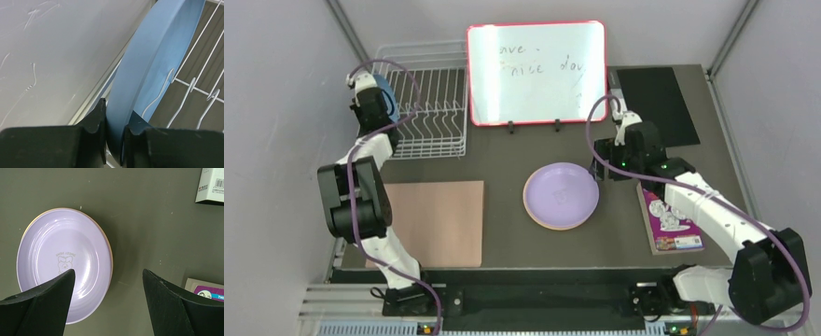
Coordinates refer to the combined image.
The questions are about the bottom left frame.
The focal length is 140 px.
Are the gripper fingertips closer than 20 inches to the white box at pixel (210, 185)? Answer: Yes.
